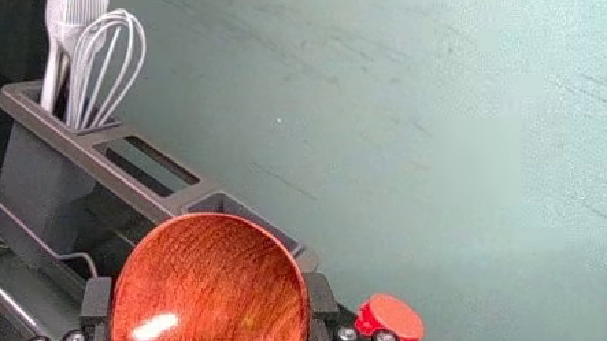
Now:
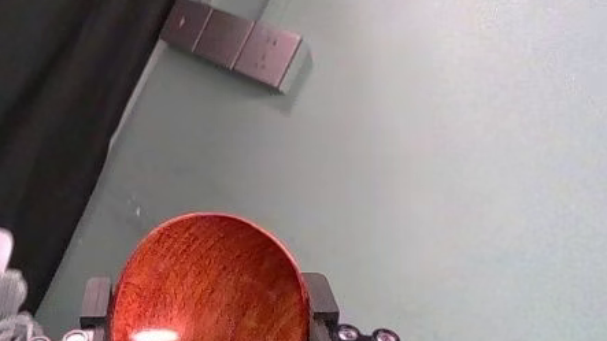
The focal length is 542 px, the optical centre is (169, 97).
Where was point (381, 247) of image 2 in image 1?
out of view
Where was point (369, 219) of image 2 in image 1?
out of view
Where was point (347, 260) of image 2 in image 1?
out of view
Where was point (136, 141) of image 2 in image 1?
out of view
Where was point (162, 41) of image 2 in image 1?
out of view
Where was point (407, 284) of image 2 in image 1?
out of view
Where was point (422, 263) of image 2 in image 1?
out of view
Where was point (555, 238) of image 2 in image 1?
out of view
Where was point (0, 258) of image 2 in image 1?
out of view
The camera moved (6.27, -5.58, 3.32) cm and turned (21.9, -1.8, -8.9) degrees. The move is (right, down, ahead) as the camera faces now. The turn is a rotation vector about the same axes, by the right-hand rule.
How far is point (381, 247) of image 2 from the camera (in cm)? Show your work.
In image 1: out of view, so can't triangulate
Estimated depth ≈ 71.0 cm
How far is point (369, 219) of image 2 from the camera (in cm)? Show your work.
In image 1: out of view, so can't triangulate
Estimated depth ≈ 72.7 cm
